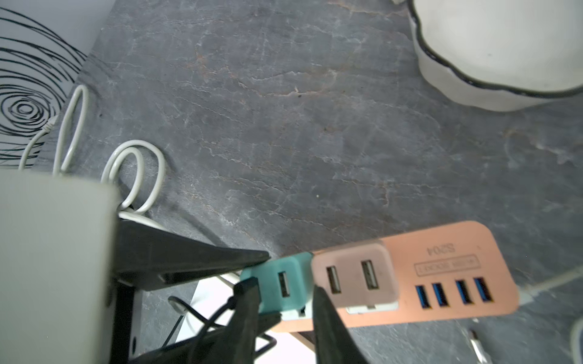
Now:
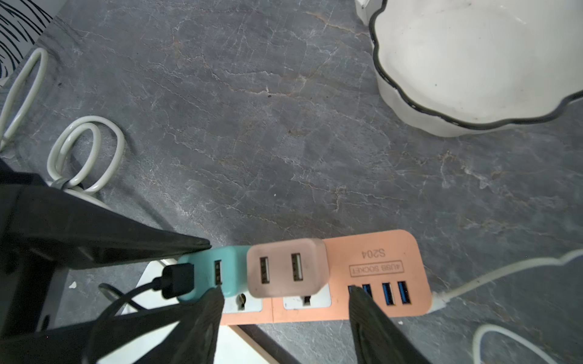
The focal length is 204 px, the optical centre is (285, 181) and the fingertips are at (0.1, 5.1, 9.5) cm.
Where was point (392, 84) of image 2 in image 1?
[442, 62]
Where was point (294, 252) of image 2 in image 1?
[363, 259]
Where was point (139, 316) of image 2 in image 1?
[225, 337]
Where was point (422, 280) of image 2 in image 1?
[504, 274]
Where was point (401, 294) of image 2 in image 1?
[480, 292]
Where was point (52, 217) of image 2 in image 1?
[137, 250]
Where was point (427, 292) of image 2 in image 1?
[512, 288]
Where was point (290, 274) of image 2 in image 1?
[363, 282]
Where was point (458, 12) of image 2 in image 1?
out of view
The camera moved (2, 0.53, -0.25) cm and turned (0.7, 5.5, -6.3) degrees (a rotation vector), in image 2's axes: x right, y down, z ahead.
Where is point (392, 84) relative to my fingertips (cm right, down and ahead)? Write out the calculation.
Match in image 1: (442, 62)
Lens distortion: small
Without the rotation = (442, 62) rotated by (-0.7, -5.5, 6.3) degrees = (423, 89)
Shift in x = 423 - 392 = 31 px
Pixels from centre = 423 - 285 = 138 px
Depth = (focal length * move right - pixels from centre * move ahead) / shift = (204 * 2 - 138 * (-0.25)) / 31 = (408 - (-34.5)) / 31 = 442.5 / 31 = 14.3 cm
Right of the camera: about 7.5 cm
Down from the camera: about -6.3 cm
Offset = (right, down, depth) - fingertips = (7.5, -6.3, 14.3) - (0.1, 5.1, 9.5) = (7.4, -11.4, 4.8) cm
Would the fingertips close on that exact spot? no
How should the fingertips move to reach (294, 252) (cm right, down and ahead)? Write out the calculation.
Match in image 1: (363, 259)
Lens distortion: small
Without the rotation = (363, 259) rotated by (-0.7, -5.5, 6.3) degrees = (333, 266)
Shift in x = 333 - 294 = 39 px
Pixels from centre = 333 - 285 = 48 px
Depth = (focal length * move right - pixels from centre * move ahead) / shift = (204 * 2 - 48 * (-0.25)) / 39 = (408 - (-12)) / 39 = 420 / 39 = 10.8 cm
Right of the camera: about 0.4 cm
Down from the camera: about 3.5 cm
Offset = (right, down, depth) - fingertips = (0.4, 3.5, 10.8) - (0.1, 5.1, 9.5) = (0.3, -1.6, 1.3) cm
Would the fingertips close on that exact spot? no
